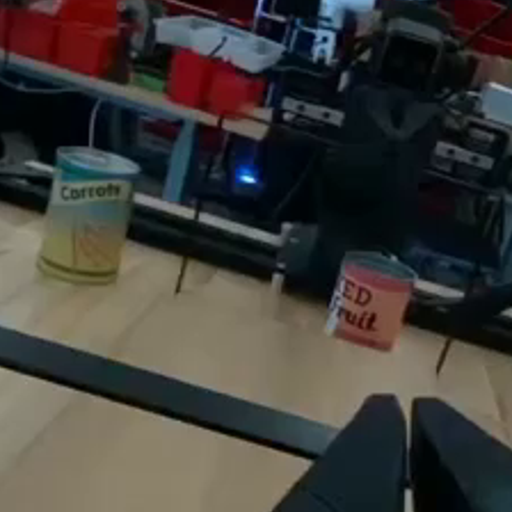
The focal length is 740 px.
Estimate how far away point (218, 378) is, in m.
0.534
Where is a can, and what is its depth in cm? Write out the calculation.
Position in the image: (88, 211)
Edges: (75, 282), (100, 152)
Size in pixels = sqrt((100 - 75)**2 + (282 - 152)**2) = 132 px
Physical size ~ 11.0 cm
Distance = focal length * physical size / size in pixels = 740 * 11.0 / 132 = 61.7 cm
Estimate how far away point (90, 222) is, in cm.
60.3
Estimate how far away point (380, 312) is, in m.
0.609
